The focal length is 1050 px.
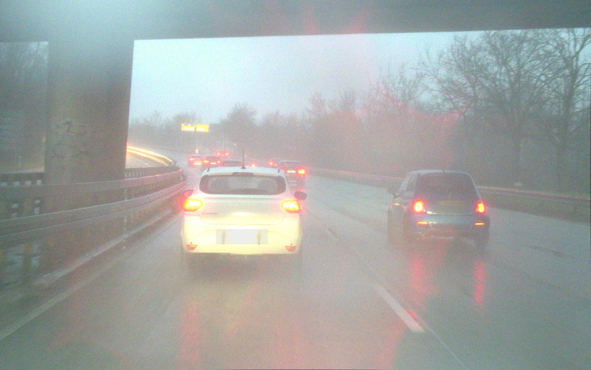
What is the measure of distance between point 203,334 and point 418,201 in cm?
690

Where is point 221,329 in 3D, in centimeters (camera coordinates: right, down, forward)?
(-93, 189, 1354)

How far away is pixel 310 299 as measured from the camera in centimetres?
1362

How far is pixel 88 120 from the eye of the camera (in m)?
23.3

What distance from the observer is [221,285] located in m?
13.6

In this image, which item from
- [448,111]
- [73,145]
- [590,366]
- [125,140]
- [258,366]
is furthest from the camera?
[125,140]

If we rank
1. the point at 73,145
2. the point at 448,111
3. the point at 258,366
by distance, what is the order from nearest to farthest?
the point at 258,366
the point at 448,111
the point at 73,145

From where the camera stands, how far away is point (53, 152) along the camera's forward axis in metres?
23.3

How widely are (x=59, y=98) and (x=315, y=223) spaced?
11.3 m

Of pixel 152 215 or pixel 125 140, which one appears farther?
pixel 125 140

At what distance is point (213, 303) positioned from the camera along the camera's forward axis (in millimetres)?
13527

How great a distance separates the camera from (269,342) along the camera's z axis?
44.4 feet

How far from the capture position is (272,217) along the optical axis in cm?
1365

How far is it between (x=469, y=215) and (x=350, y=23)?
741 cm

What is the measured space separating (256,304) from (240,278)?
40 centimetres

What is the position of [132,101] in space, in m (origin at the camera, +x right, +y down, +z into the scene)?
(-4.31, -2.12, 28.30)

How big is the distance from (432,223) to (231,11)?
7.20 m

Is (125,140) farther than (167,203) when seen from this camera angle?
Yes

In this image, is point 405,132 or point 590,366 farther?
point 405,132

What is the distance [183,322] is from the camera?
1359 cm

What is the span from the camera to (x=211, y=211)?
1365 centimetres

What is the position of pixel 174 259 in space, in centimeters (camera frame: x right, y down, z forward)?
(-153, 100, 1360)

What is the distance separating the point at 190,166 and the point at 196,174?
16 centimetres
